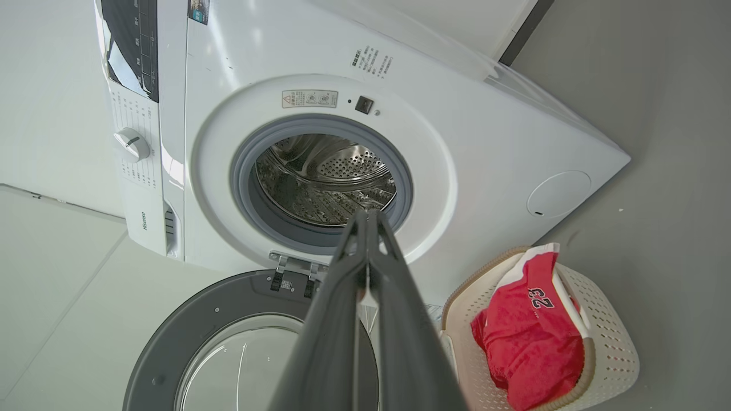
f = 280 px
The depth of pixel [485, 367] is 58 cm.
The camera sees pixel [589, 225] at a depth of 53 cm.
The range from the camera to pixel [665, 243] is 41 cm.
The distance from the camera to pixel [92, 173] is 130 cm.
